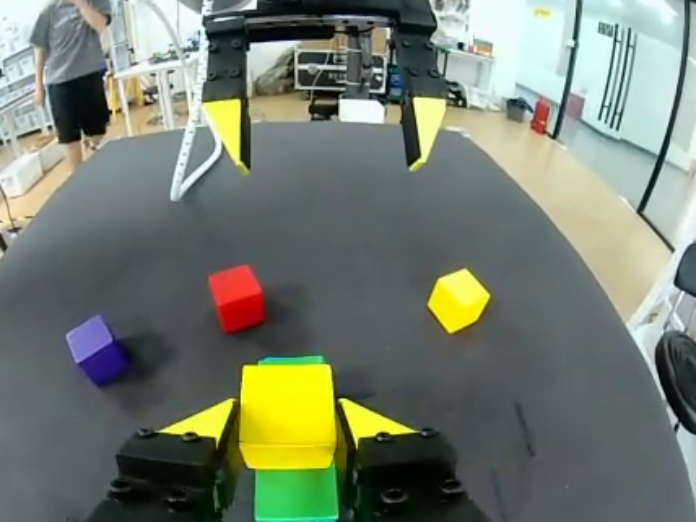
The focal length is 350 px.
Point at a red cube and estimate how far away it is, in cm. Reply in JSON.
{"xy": [236, 291], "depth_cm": 22.2}
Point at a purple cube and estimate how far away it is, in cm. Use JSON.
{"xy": [96, 348], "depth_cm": 18.4}
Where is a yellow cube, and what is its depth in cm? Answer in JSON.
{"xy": [457, 303], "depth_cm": 21.9}
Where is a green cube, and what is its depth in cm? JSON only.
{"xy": [287, 495], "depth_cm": 10.6}
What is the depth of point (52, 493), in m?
0.136
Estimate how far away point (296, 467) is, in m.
0.107
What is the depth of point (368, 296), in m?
0.259
